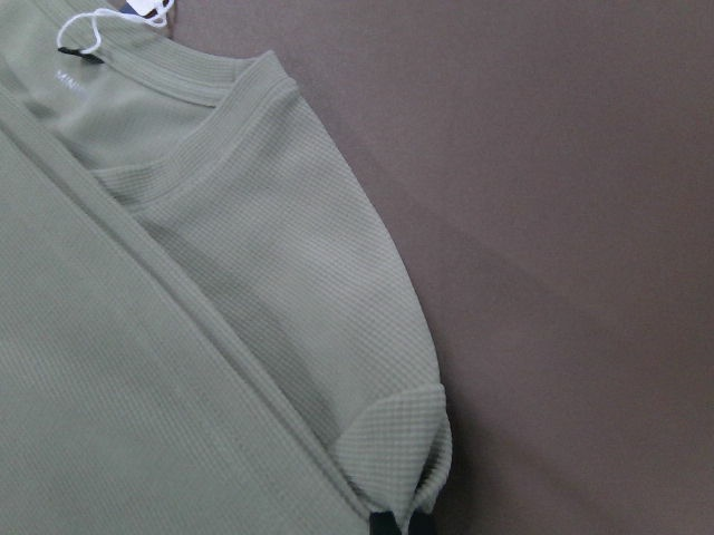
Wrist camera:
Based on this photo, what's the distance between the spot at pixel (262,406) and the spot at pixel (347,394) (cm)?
roughly 3 centimetres

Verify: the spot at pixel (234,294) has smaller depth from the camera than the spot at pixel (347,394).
no

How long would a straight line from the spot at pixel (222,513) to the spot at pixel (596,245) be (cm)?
roughly 17 centimetres

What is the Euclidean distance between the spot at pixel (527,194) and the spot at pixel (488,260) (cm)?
roughly 3 centimetres

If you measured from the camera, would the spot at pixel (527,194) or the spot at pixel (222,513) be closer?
the spot at pixel (222,513)

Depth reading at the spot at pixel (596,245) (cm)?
roughly 20 centimetres

